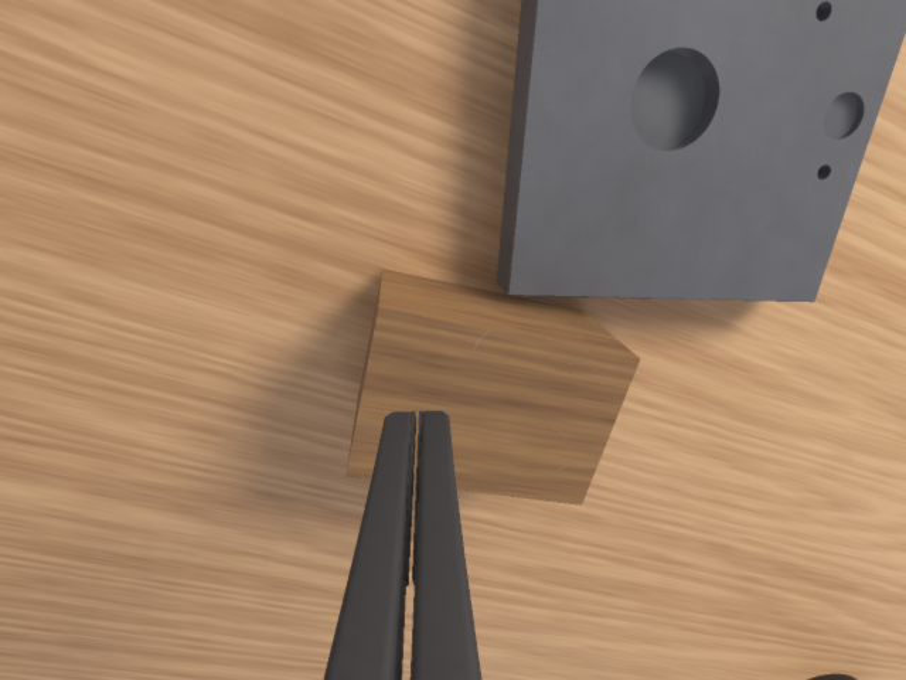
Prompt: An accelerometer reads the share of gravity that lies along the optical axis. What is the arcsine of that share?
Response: 68 degrees.

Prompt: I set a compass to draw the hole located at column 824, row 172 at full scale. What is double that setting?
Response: 0.2 in.

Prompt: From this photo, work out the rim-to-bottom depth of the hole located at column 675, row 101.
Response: 0.4 in.

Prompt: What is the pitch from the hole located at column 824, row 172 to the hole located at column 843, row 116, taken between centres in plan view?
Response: 0.8 in.

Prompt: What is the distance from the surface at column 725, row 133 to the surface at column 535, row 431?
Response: 5.4 in.

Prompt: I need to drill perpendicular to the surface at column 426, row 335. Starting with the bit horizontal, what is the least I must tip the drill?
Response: 90 degrees.

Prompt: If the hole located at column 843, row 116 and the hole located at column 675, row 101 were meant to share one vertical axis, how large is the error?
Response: 2.8 in.

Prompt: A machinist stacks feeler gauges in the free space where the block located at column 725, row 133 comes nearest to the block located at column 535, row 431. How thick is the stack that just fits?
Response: 0.2 in.

